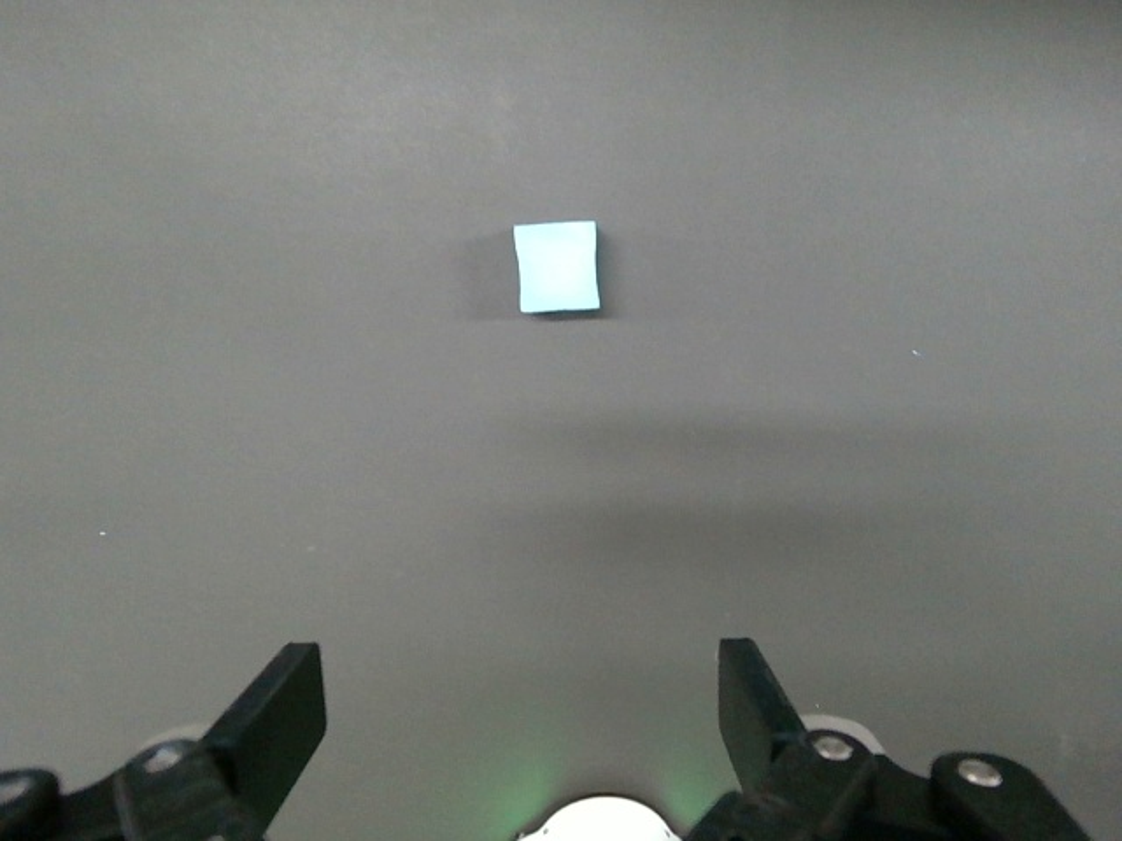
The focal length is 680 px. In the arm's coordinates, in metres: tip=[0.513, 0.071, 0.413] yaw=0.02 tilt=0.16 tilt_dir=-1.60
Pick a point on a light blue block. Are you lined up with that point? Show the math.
Light blue block: pixel (554, 249)
Where the gripper would land: (556, 382)
Offset right in the picture: about 0.003 m
Offset up in the picture: about 0.107 m
Picture right, in the arm's axes = (cos(yaw), sin(yaw)) = (cos(0.02), sin(0.02)) = (1.000, 0.020)
Picture up, in the arm's axes = (-sin(yaw), cos(yaw)) = (-0.020, 1.000)
Move = offset right * picture right + offset up * picture up = 0.003 * (1.000, 0.020) + 0.107 * (-0.020, 1.000) = (0.001, 0.107) m
Target = tip + move = (0.513, 0.071) + (0.001, 0.107) = (0.514, 0.178) m
Distance to move = sqrt(0.001^2 + 0.107^2) = 0.107 m
Lined up (within 0.02 m)? 0.107 >= 0.02, so no
